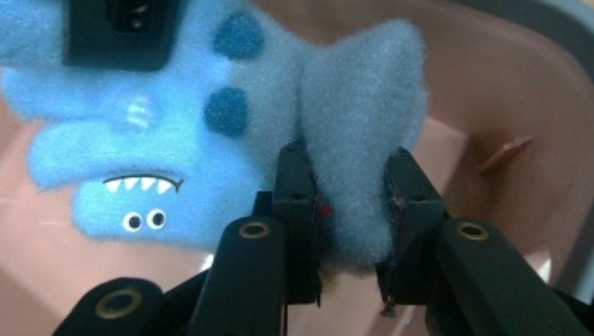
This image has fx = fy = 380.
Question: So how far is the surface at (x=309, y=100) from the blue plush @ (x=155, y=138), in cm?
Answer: 4.2 centimeters.

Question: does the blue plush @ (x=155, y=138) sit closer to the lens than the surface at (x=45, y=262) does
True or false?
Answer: True.

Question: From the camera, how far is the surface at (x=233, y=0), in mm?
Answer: 92 millimeters.

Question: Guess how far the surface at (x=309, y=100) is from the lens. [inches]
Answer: 3.9 inches.

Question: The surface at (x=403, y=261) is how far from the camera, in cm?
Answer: 7.8 centimeters.

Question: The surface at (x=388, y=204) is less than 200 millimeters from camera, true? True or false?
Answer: True.

